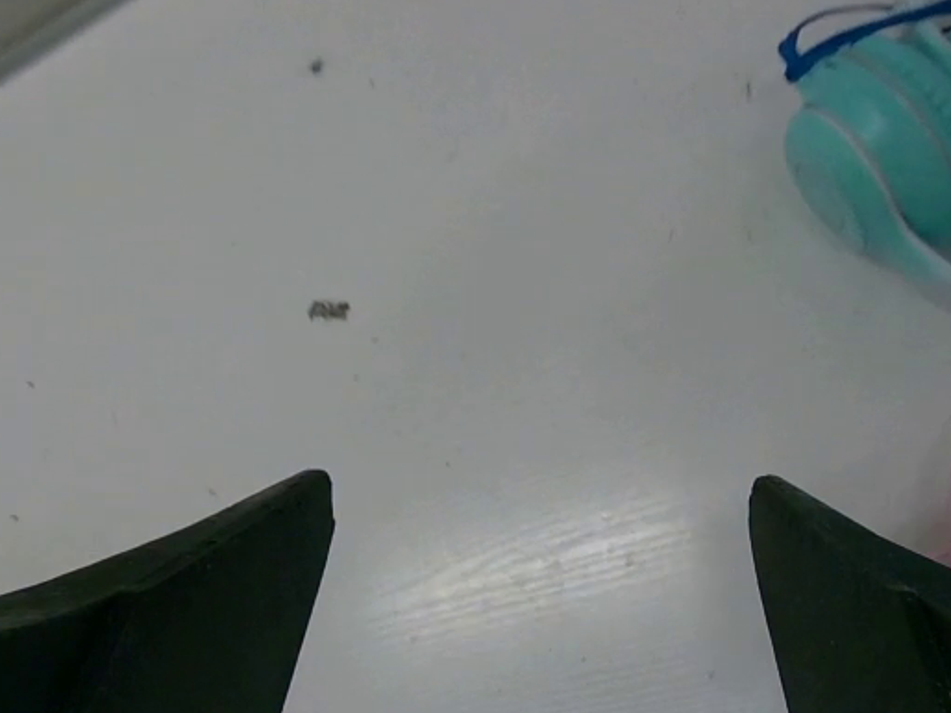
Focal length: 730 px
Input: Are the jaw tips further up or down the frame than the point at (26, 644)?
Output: up
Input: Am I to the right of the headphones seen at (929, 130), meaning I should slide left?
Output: no
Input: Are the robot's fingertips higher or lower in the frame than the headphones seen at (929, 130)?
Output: lower
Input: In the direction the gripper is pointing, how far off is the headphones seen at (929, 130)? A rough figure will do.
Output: around 6 inches
